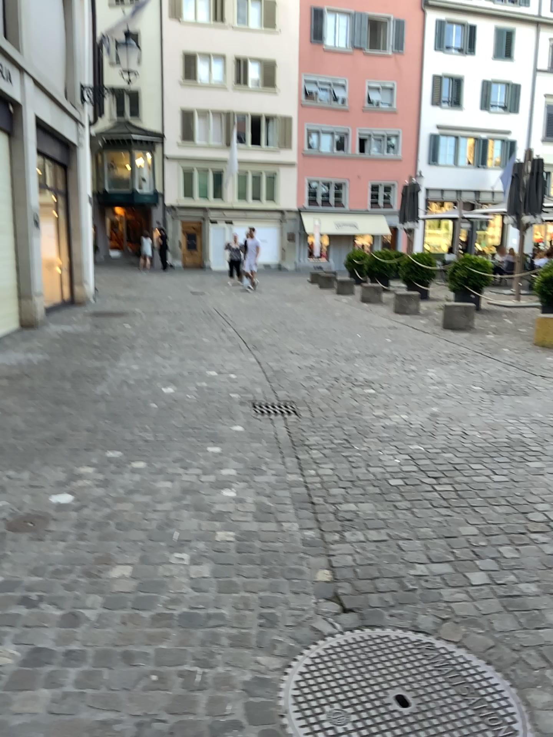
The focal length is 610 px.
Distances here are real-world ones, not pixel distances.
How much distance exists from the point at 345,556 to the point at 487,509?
876mm

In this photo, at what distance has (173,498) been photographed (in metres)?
3.20

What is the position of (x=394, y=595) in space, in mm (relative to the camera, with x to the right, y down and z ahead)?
(458, 906, 2344)

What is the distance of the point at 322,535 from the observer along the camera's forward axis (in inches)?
112

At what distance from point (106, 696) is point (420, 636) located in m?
1.05

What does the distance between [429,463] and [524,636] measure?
171cm

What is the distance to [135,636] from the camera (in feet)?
6.72

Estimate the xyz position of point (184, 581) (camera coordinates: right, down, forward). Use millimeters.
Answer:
(-358, 870, 2398)

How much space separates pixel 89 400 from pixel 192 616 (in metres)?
3.02

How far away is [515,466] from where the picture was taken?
369 centimetres

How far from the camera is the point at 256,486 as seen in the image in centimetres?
342

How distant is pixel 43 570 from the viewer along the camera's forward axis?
96.1 inches

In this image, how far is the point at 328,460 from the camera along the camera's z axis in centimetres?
384

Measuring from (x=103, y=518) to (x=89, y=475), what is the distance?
595mm

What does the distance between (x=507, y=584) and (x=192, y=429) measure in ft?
8.31

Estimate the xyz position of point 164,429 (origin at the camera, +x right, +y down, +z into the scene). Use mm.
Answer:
(-794, 490, 4355)

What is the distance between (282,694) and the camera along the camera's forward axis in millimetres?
1826

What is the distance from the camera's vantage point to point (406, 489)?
3365 millimetres
